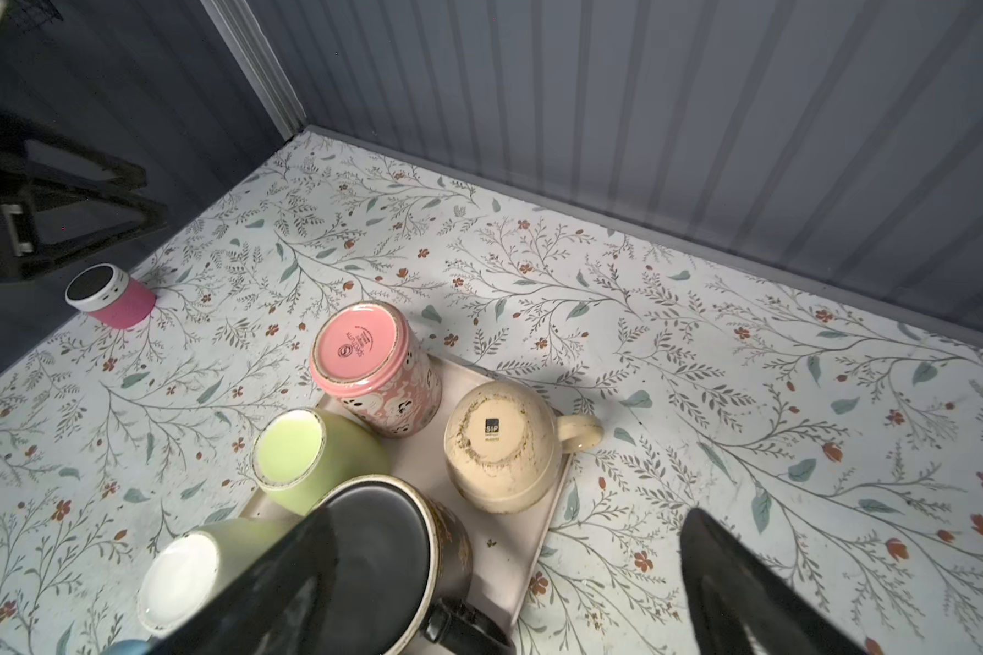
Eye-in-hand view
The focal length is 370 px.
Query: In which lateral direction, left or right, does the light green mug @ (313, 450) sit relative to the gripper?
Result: I'm going with left.
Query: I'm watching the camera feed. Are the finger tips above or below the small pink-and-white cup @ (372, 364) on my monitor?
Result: The finger tips appear below the small pink-and-white cup @ (372, 364) in the image.
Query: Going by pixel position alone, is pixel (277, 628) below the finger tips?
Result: Yes.
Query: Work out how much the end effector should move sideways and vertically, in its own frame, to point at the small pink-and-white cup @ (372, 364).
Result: You'd move 4.4 inches to the left and 2.9 inches down.
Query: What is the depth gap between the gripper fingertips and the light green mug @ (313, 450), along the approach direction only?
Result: I'd say 5.7 inches.
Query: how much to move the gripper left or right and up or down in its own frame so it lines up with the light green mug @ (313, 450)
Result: The alignment correction needed for the light green mug @ (313, 450) in the gripper's frame is 5.9 inches to the left and 4.7 inches down.
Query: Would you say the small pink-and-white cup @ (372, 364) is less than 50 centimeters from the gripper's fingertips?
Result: Yes.
